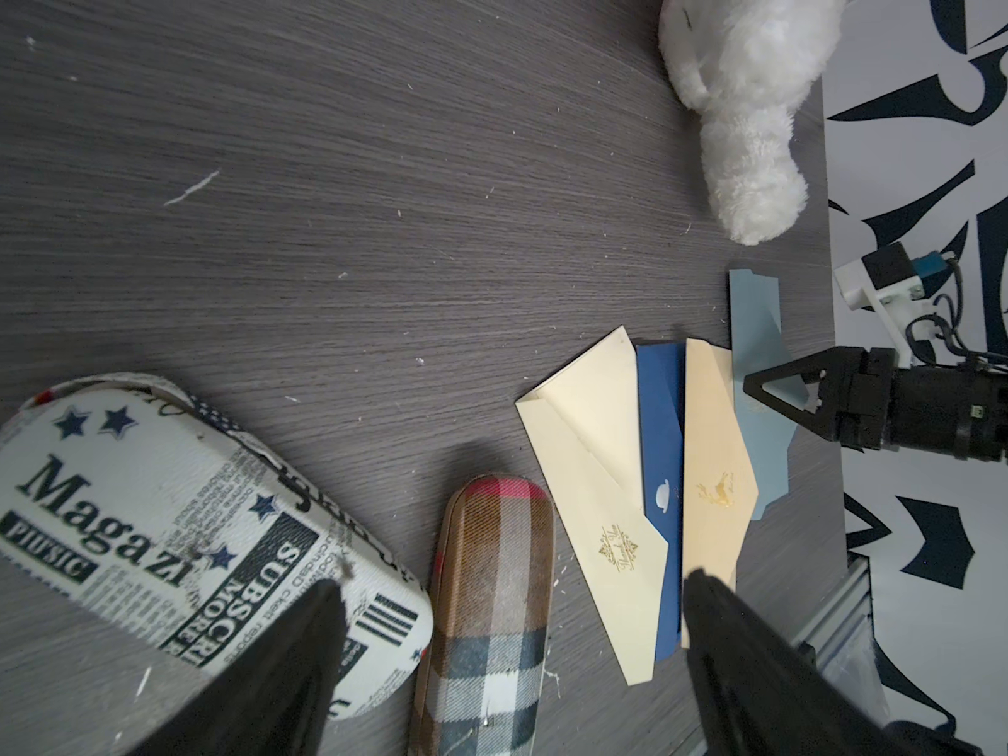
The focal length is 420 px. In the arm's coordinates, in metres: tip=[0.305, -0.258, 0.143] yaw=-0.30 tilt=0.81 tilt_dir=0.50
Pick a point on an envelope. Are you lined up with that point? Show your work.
Envelope: pixel (579, 413)
Going straight down, the gripper lands at: (349, 498)
Offset right in the picture ~ 0.144 m
Offset up in the picture ~ 0.033 m
Picture right, in the arm's axes = (cos(yaw), sin(yaw)) = (cos(-0.30), sin(-0.30)) = (0.955, -0.296)
Picture up, in the arm's axes = (-sin(yaw), cos(yaw)) = (0.296, 0.955)
Move = offset right * picture right + offset up * picture up = 0.144 * (0.955, -0.296) + 0.033 * (0.296, 0.955) = (0.147, -0.011) m
Goal = tip + move = (0.305, -0.258) + (0.147, -0.011) = (0.452, -0.269) m
Distance to move = sqrt(0.147**2 + (-0.011)**2) = 0.147 m
Lined up (within 0.02 m)? 0.147 >= 0.02, so no
